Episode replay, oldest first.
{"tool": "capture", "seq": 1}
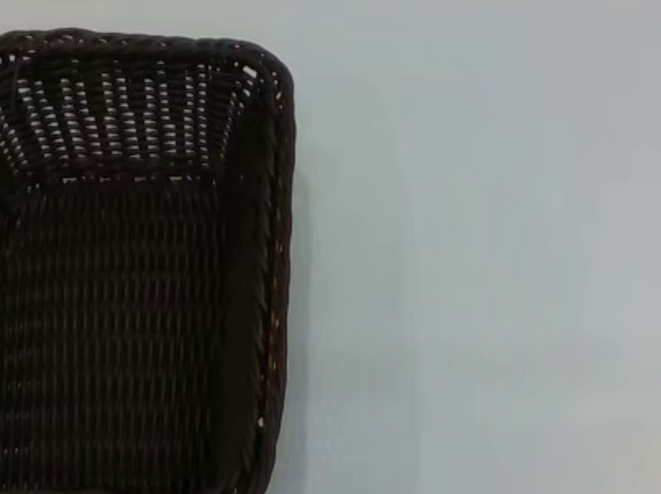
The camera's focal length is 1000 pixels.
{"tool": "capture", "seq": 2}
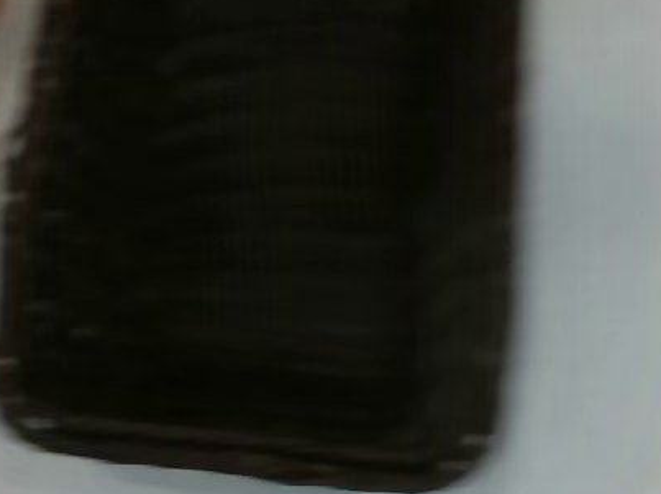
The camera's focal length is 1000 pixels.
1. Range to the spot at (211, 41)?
As far as I can tell, the spot at (211, 41) is 56 centimeters from the camera.
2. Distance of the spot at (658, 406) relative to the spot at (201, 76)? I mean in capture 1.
distance from the spot at (201, 76) to the spot at (658, 406) is roughly 33 centimeters
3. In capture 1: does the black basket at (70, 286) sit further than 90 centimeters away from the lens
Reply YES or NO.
NO
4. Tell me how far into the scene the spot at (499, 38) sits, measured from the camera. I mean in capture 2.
In camera coordinates, the spot at (499, 38) has a depth of 45 centimeters.
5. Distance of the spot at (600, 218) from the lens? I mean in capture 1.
The picture puts the spot at (600, 218) at a depth of 66 centimeters.
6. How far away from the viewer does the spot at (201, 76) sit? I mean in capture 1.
Seen from the camera, the spot at (201, 76) lies at a depth of 62 centimeters.
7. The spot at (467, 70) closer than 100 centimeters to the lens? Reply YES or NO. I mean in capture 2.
YES
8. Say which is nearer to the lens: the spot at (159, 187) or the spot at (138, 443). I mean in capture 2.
The spot at (159, 187) and the spot at (138, 443) differ in depth, and the closer of them is the spot at (138, 443).
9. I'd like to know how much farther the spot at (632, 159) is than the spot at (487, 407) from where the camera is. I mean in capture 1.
Along the optical axis, the spot at (632, 159) lies beyond the spot at (487, 407) by 12 centimeters.
